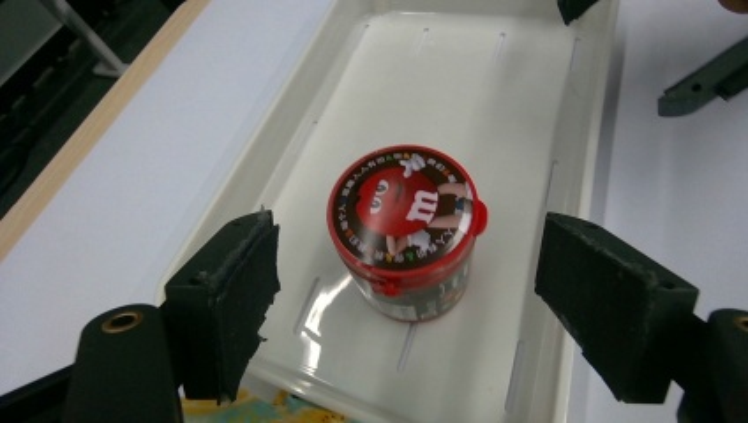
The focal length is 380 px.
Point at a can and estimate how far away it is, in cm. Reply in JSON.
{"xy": [406, 208], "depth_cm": 15.9}
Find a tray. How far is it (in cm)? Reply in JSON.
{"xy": [468, 78], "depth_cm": 29.2}
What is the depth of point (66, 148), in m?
0.394
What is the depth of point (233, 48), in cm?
38.4
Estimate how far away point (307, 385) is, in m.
0.207
